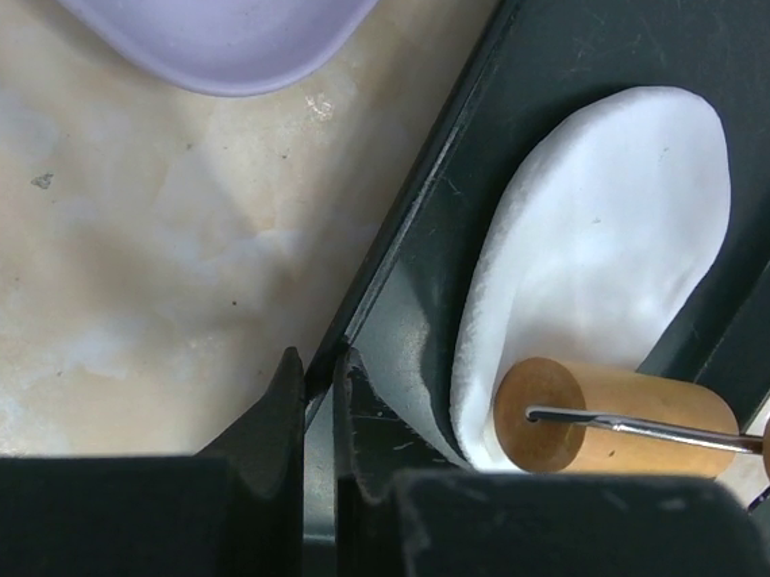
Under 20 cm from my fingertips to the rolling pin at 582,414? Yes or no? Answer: Yes
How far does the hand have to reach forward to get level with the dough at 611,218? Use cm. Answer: 6.2 cm
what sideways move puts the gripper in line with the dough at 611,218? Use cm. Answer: 9.6 cm right
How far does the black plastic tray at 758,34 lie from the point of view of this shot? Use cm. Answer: 21.2 cm
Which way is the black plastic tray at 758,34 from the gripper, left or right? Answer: Right
